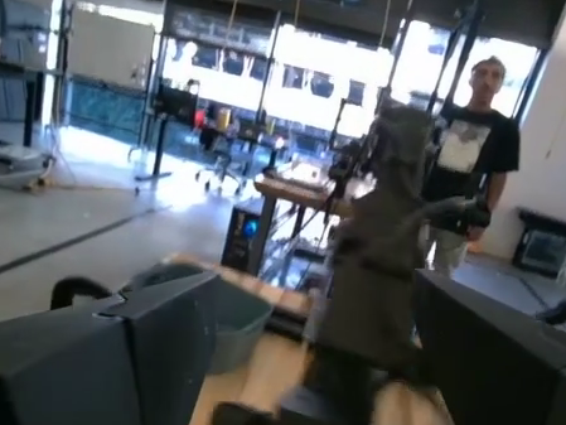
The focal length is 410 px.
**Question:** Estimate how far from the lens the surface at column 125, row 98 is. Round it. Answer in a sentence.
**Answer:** The range from the camera to the surface at column 125, row 98 is 4.7 m.

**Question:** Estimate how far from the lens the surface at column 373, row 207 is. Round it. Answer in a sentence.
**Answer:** The range from the camera to the surface at column 373, row 207 is 0.4 m.

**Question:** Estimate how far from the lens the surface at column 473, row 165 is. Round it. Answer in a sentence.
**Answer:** The range from the camera to the surface at column 473, row 165 is 1.9 m.

